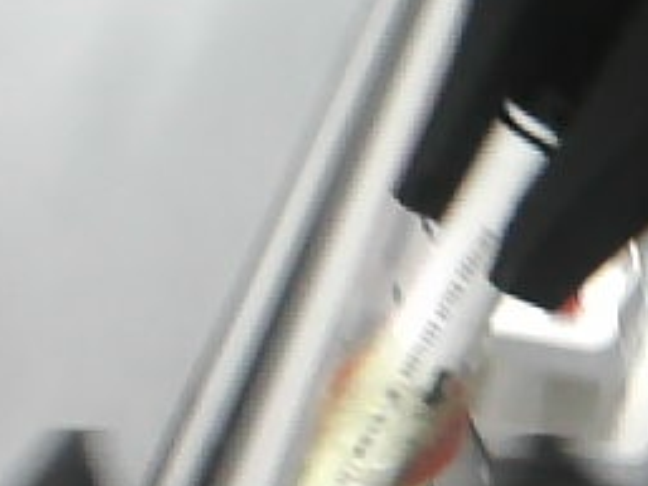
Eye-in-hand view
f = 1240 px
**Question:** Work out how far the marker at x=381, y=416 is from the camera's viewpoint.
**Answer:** 21.2 centimetres.

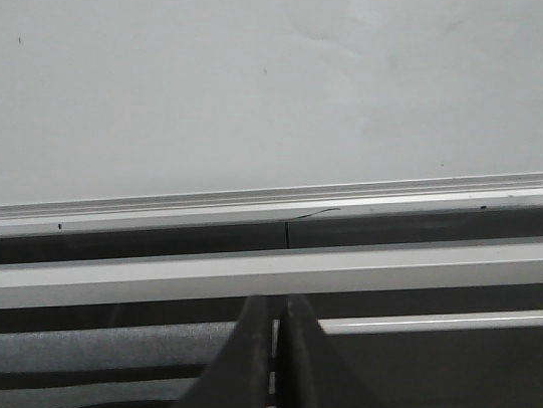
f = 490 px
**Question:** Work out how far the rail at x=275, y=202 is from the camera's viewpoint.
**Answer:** 26.0 centimetres.

